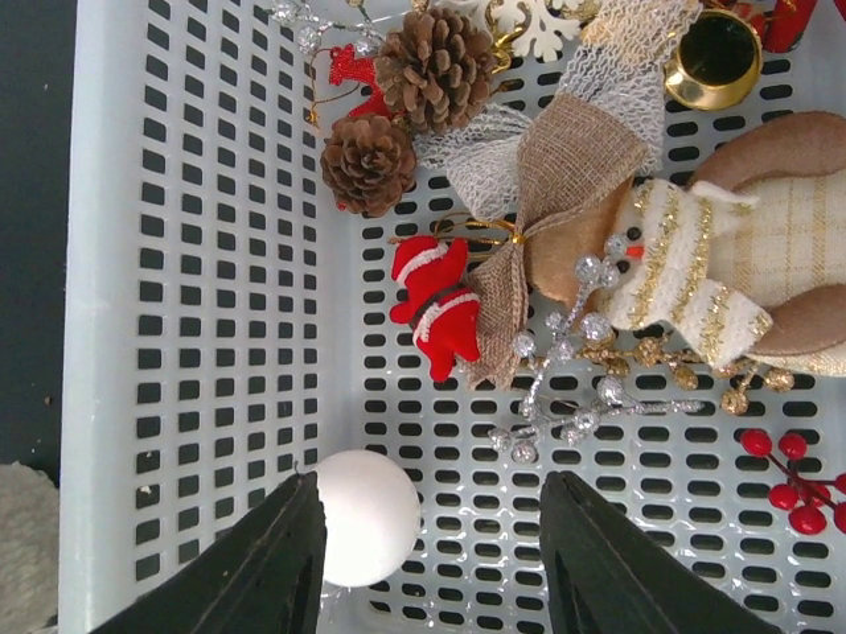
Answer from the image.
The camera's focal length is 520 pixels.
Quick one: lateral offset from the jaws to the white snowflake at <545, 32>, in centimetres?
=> 4.5 cm to the right.
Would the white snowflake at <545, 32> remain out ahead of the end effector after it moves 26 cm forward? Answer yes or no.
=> No.
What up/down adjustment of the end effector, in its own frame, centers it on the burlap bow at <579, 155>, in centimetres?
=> 4.5 cm up.
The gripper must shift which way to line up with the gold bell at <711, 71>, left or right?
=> Right.
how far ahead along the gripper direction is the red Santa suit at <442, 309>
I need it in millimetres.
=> 103 mm.
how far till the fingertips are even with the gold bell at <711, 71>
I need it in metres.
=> 0.131 m.
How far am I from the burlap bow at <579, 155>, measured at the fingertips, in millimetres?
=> 134 mm.
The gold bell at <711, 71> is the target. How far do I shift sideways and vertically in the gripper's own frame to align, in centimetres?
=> 9.9 cm to the right, 7.1 cm up.
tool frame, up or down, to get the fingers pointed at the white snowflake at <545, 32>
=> Up.
